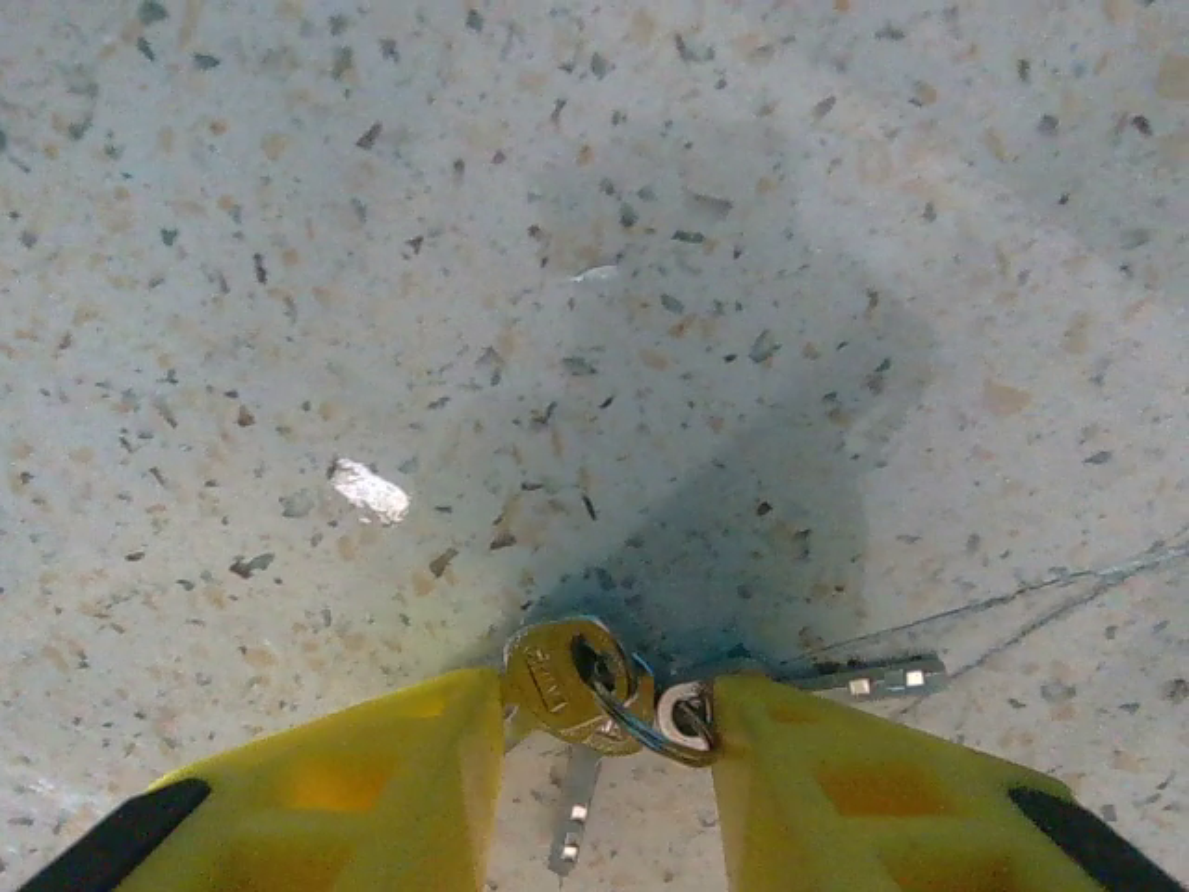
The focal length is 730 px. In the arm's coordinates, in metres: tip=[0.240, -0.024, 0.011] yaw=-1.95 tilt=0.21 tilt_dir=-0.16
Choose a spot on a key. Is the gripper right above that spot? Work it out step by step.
Key: at (560, 682)
Spot straight below the gripper: (604, 710)
Offset right in the image ≈ -0.005 m
Offset up in the image ≈ 0.007 m
Image right, in the arm's axes = (cos(yaw), sin(yaw)) = (cos(-1.95), sin(-1.95)) = (-0.370, -0.929)
Image up, in the arm's axes = (-sin(yaw), cos(yaw)) = (0.929, -0.370)
Move = offset right · image right + offset up · image up = -0.005 · (-0.370, -0.929) + 0.007 · (0.929, -0.370) = (0.008, 0.002) m
New position = tip + move = (0.240, -0.024) + (0.008, 0.002) = (0.248, -0.022) m
Length of the move = √(0.008² + 0.002²) = 0.008 m
Lined up (within 0.02 m)? 0.008 < 0.02, so yes
